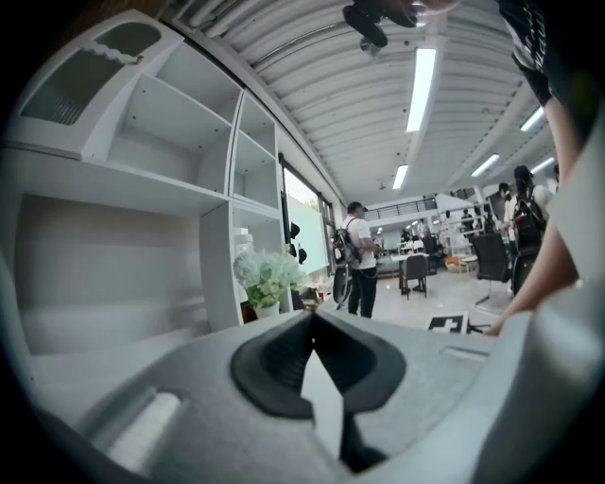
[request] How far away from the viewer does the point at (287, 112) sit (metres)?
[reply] 1.37 metres
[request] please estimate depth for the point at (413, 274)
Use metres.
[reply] 1.96 metres
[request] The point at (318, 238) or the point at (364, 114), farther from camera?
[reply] the point at (318, 238)
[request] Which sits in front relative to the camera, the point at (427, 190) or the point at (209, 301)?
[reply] the point at (209, 301)
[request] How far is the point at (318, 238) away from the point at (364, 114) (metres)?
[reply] 2.17 metres
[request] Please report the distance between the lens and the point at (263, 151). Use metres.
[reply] 0.60 metres
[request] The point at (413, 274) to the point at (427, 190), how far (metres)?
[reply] 2.79 metres
